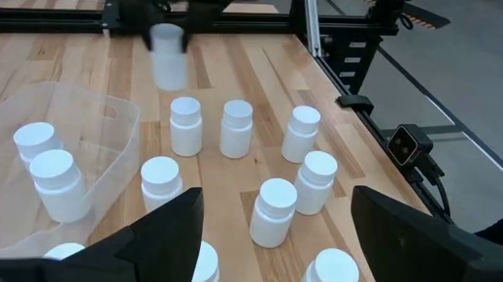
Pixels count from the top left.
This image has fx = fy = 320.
- To approach the bottle at (329,280), should a gripper at the image's centre head right or left in the picture?
1) right 2) left
- 1
- Imagine wiping the image blank with a sideways stroke beginning at the left border. Does the bottle at (329,280) vanish ahead of the centre point?
1) no 2) yes
- 1
- Cutting away the image from the bottom up, is the cap at (277,197) gone before the bottle at (329,280)?
1) yes 2) no
- 2
